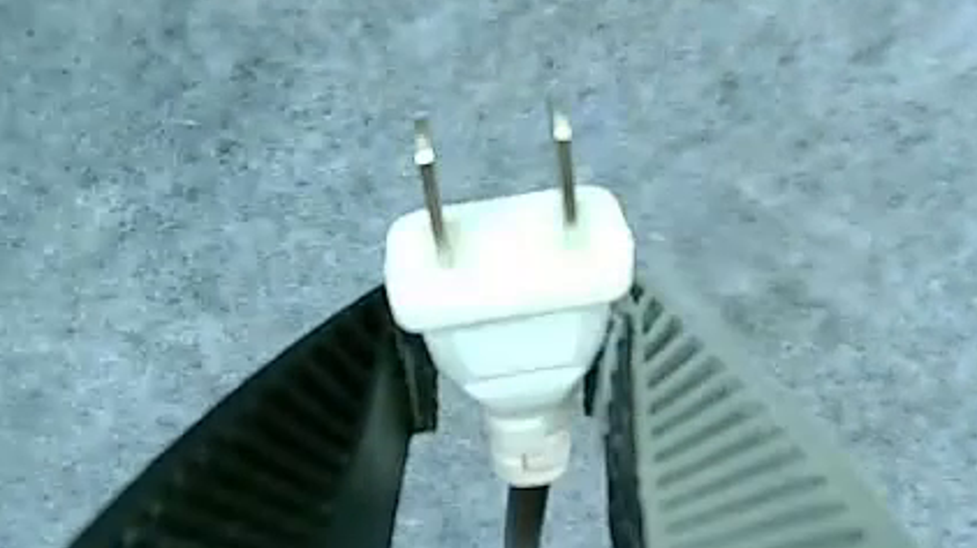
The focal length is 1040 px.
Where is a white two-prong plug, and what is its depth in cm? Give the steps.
Pixel: (508, 283)
Endpoints: (386, 258), (607, 318)
Apparent span = √((607 − 386)² + (318 − 258)²) = 229 px
Physical span ≈ 2.5 cm
Depth = focal length × physical span ÷ apparent span = 1040 × 2.5 ÷ 229 = 11.4 cm
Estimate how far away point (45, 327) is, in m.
0.187
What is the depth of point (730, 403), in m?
0.099
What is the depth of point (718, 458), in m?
0.093
